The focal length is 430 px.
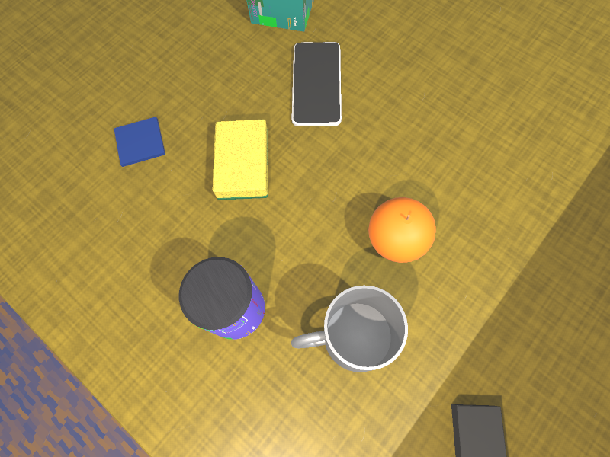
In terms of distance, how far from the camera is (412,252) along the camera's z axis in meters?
0.487

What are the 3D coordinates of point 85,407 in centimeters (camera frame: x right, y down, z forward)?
(-57.7, 47.1, 111.9)

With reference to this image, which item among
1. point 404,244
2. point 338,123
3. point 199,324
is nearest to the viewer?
point 199,324

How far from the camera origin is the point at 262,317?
0.516m

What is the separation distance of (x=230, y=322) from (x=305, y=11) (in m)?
0.486

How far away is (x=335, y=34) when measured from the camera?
0.667 meters

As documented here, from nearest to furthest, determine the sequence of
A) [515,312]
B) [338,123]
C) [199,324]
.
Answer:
[199,324] → [515,312] → [338,123]

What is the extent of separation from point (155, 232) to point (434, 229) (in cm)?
35.6

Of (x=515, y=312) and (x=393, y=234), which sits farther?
(x=515, y=312)

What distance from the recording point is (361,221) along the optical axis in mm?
561

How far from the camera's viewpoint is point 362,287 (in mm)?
435

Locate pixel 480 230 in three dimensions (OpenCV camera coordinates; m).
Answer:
(0.227, 0.002, 0.550)

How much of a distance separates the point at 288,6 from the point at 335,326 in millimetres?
466

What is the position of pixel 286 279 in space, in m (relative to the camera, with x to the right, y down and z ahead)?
(-0.024, 0.065, 0.538)

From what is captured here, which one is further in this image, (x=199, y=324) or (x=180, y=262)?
(x=180, y=262)

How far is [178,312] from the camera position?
529 mm

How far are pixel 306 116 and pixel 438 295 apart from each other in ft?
0.996

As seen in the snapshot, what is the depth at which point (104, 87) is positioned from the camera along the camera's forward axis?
64.9cm

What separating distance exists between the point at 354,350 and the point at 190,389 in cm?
19.8

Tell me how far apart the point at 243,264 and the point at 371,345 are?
187 mm

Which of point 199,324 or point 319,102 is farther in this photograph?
point 319,102

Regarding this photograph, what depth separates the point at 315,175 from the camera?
586 mm

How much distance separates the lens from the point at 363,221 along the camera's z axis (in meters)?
0.561
